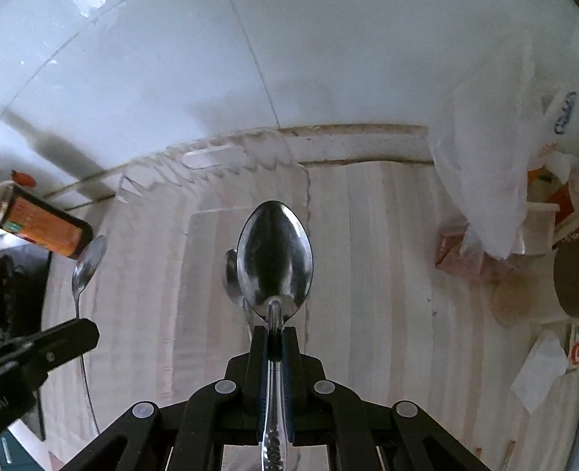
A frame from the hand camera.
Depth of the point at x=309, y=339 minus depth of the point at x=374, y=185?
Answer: About -38 millimeters
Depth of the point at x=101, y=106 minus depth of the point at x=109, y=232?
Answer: About -123 millimeters
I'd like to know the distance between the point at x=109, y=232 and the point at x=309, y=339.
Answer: About 306 millimeters
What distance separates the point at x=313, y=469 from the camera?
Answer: About 182 millimeters
